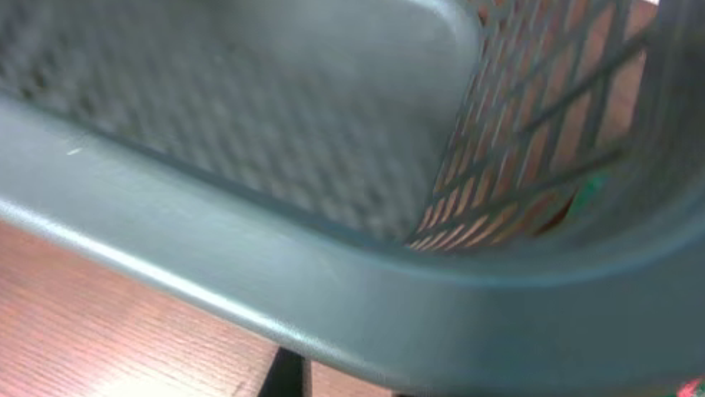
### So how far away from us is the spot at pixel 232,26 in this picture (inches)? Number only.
13.8

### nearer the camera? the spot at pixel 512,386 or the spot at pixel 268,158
spot at pixel 512,386

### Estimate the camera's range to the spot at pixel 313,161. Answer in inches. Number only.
12.8

